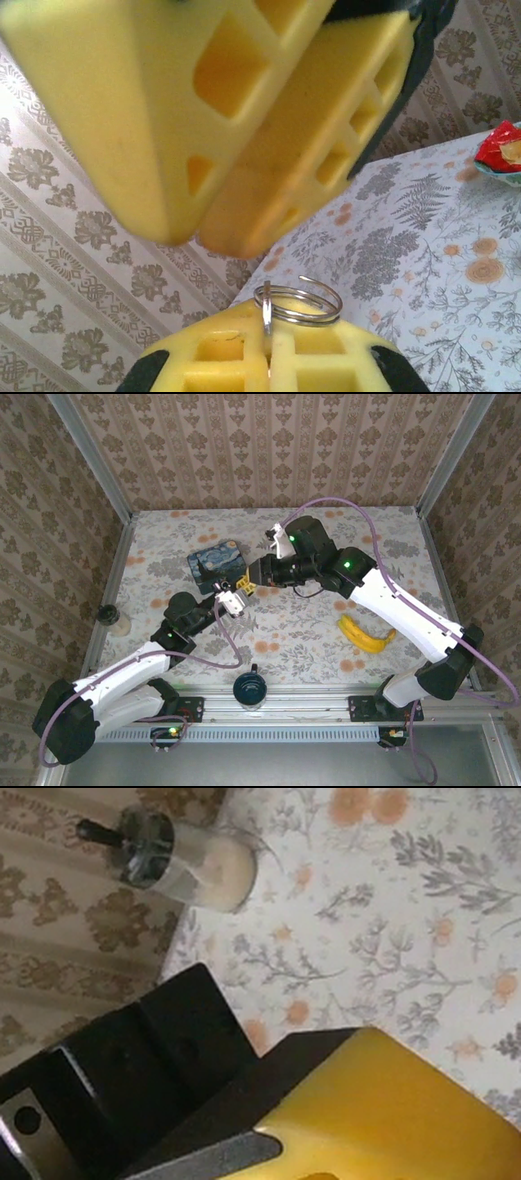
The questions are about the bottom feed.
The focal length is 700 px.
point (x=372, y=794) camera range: 51 centimeters.
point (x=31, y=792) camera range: 61 centimeters.
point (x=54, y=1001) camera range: 70 centimeters.
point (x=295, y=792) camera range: 57 centimeters.
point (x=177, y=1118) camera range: 16 centimeters.
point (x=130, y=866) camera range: 53 centimeters.
